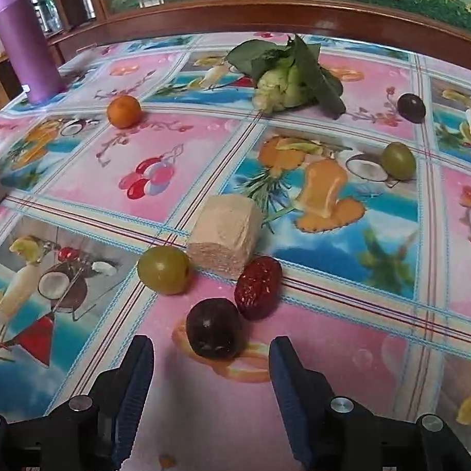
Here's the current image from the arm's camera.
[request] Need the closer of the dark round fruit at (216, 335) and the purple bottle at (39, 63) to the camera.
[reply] the dark round fruit
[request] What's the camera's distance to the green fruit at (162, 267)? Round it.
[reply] 0.14 m
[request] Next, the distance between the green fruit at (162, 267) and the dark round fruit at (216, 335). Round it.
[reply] 0.04 m
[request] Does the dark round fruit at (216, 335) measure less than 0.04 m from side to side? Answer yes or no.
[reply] yes
